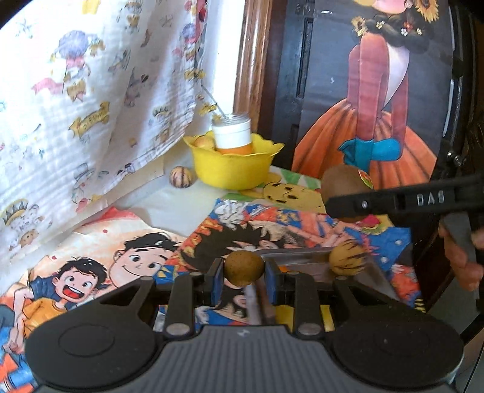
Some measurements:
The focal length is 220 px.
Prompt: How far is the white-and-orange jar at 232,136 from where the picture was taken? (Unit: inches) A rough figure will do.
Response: 17 in

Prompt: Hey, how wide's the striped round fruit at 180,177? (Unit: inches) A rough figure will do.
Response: 2 in

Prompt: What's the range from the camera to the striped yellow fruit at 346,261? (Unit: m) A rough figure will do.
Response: 0.26 m

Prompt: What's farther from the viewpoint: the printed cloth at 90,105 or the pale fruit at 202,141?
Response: the pale fruit

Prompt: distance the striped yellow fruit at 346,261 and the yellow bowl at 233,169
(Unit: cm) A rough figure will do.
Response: 27 cm

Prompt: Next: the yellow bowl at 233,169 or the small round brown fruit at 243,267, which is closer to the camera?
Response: the small round brown fruit

